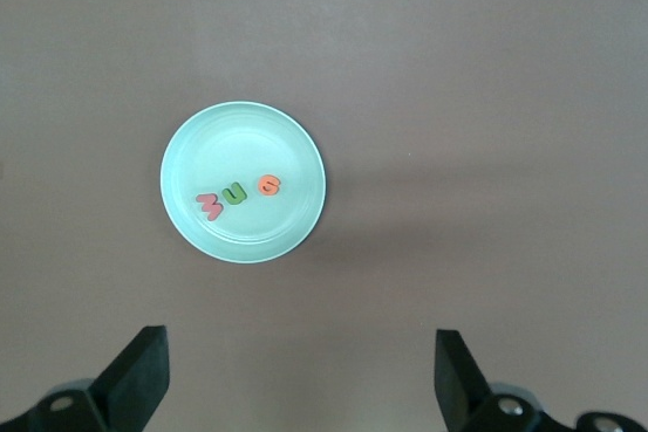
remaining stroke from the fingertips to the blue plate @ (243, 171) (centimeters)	41
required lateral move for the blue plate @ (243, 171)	left
